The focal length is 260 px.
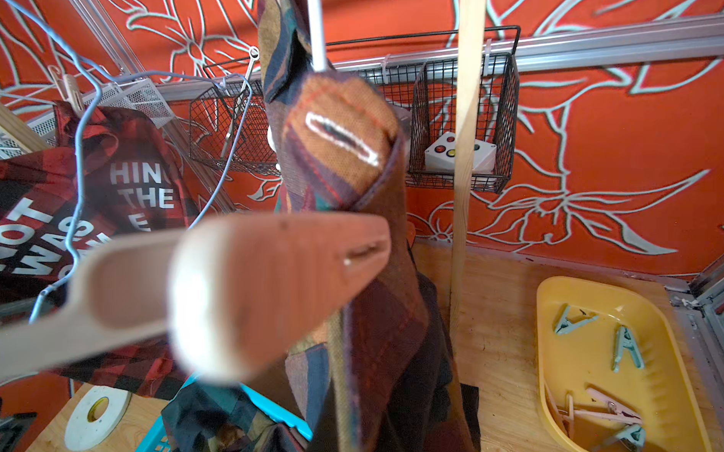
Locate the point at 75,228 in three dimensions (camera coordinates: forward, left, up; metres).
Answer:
(0.382, 0.444, -0.004)

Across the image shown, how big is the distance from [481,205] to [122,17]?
86.8cm

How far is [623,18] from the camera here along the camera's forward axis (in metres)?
0.304

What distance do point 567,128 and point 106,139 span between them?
729mm

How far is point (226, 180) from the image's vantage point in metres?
0.834

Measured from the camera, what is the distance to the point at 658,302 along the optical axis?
0.476 m

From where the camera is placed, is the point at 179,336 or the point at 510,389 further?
the point at 510,389

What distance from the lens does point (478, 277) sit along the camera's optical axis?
57.3 centimetres

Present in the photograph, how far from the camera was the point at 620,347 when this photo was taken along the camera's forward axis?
1.422 ft

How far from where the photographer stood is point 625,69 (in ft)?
1.098

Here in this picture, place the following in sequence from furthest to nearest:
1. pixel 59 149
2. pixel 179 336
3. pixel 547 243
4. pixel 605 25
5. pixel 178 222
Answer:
pixel 547 243, pixel 178 222, pixel 59 149, pixel 605 25, pixel 179 336

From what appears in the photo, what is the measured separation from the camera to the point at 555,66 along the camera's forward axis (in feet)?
1.095

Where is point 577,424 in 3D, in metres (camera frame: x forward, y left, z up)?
(0.390, -0.311, -0.268)

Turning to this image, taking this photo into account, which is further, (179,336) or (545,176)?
(545,176)

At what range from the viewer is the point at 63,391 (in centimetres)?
57.8

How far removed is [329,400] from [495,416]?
1.572ft

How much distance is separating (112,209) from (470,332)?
671 millimetres
